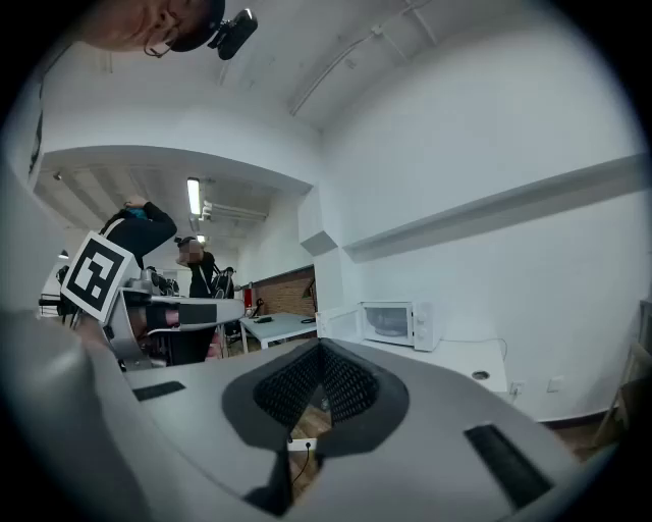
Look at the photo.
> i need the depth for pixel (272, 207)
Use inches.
~114.9 inches
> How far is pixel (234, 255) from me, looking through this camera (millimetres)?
~5439 millimetres
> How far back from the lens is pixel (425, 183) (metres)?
~0.799 metres
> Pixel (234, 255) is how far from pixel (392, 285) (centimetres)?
~588.2 centimetres
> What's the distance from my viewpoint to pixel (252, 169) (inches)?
~44.3 inches
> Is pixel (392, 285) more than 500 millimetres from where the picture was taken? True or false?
true
